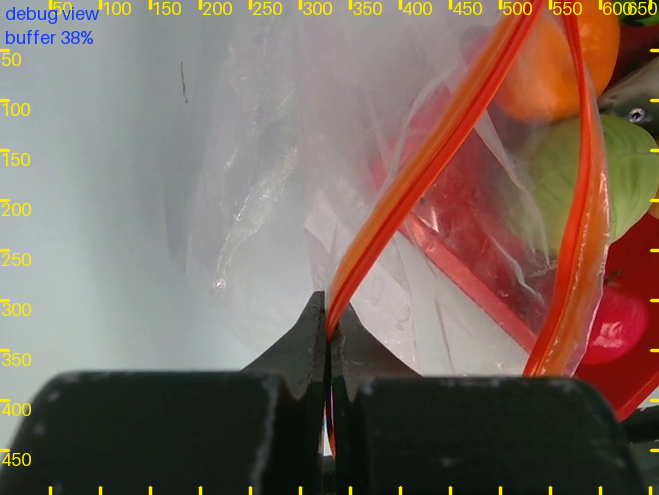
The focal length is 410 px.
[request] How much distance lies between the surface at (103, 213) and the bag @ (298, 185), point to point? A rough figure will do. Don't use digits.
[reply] thirteen centimetres
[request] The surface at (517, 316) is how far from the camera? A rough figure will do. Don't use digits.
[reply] twenty-seven centimetres
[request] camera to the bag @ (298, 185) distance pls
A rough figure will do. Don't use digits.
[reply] thirty centimetres
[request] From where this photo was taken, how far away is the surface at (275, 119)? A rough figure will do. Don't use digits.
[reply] twenty-eight centimetres
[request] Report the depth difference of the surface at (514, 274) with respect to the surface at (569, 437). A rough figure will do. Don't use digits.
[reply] twenty-five centimetres
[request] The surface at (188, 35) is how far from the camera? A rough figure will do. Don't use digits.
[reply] twenty-six centimetres
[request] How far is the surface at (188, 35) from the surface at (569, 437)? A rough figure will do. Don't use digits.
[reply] twenty-nine centimetres
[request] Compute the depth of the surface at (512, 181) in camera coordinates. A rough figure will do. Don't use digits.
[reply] twenty-eight centimetres
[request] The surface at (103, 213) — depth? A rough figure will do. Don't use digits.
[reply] twenty-eight centimetres
